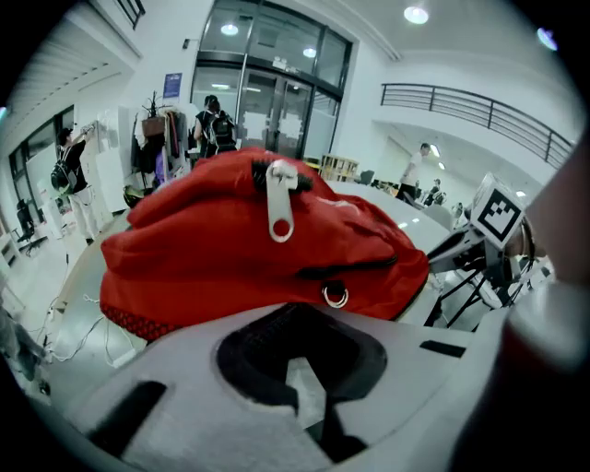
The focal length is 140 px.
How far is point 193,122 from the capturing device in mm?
1528

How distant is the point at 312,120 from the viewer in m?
2.848

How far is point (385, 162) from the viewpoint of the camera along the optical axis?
4449 mm

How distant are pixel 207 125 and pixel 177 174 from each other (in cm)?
112.1

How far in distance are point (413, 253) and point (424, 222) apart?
51.3cm

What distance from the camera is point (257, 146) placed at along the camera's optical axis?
267.1 centimetres

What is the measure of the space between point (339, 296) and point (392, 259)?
104mm

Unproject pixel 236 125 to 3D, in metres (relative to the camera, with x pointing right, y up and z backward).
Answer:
(-1.155, 2.169, -2.204)

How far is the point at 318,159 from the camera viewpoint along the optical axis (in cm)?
361.8

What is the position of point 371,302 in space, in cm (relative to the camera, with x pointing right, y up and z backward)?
(9.1, -8.0, -14.4)

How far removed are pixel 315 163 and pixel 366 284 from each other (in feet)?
13.473

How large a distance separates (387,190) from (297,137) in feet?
14.288

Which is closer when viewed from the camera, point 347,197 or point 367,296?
point 367,296

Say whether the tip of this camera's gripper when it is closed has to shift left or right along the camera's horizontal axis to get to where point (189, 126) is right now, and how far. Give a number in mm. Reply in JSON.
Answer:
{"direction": "left", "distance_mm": 1665}

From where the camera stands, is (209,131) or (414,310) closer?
(414,310)

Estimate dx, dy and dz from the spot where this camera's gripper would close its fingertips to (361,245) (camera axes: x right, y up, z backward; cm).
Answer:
(6.5, 4.2, -3.4)

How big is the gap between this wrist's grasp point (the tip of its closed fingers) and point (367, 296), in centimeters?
9.0

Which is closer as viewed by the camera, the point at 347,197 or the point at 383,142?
the point at 347,197

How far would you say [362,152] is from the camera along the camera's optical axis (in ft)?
12.089

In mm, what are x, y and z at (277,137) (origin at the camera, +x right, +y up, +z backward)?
(-408, 2214, -2753)

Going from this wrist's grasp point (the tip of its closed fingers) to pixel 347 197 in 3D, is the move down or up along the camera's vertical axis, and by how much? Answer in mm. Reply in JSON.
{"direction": "up", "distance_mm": 158}

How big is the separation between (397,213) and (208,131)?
188.0cm

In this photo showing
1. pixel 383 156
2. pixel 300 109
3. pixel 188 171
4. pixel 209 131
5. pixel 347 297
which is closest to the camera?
pixel 347 297

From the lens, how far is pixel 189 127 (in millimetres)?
1535

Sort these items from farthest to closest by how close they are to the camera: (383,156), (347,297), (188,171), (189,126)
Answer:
(383,156), (188,171), (189,126), (347,297)

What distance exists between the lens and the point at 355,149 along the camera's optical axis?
3504 millimetres

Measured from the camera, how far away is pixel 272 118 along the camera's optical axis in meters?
2.445
